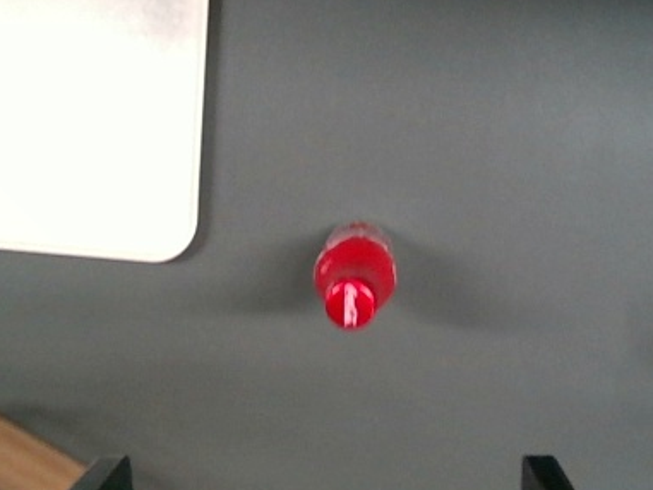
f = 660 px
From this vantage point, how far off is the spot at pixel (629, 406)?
53.6 cm.
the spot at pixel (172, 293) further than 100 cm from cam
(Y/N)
N.
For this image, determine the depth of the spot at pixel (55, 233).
53.9 cm.
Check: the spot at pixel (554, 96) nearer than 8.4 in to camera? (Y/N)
N.
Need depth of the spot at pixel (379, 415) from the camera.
54.8 cm.
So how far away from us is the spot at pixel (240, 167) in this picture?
52.4 cm.
